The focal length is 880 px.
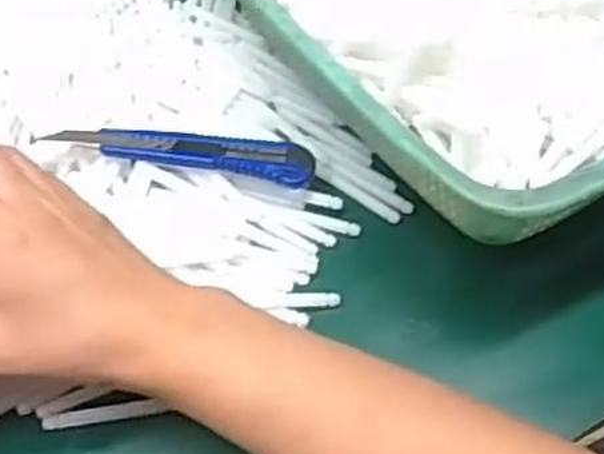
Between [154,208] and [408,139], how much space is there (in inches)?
5.71

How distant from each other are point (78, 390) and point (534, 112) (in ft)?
0.820

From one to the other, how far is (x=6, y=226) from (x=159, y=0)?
231 mm

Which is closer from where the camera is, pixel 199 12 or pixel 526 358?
pixel 526 358

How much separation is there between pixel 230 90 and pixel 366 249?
12.7 centimetres

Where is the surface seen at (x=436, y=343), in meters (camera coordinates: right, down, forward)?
(0.065, 0.054, 0.422)

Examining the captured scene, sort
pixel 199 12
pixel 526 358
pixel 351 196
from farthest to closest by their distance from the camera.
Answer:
pixel 199 12, pixel 351 196, pixel 526 358

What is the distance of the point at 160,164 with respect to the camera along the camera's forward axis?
462mm

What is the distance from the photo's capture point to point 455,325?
42.7cm

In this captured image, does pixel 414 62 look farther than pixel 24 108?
No

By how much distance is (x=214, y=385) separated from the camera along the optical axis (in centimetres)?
35.3

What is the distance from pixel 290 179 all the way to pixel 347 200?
34mm

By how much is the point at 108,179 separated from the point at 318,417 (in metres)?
0.189

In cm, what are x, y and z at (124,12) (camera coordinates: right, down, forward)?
(-10.8, -13.2, 53.5)

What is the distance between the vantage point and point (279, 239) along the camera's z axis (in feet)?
1.483

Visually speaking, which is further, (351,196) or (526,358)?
(351,196)

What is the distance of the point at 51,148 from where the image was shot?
47.3 centimetres

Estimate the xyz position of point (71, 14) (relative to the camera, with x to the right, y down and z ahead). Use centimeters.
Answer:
(-14.0, -13.1, 53.7)

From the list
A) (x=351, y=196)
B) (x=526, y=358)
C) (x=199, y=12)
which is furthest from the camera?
(x=199, y=12)

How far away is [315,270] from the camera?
444 mm

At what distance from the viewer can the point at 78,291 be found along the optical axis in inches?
13.87

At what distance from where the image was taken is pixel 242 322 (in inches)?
14.56

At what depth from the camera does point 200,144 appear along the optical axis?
0.462 meters
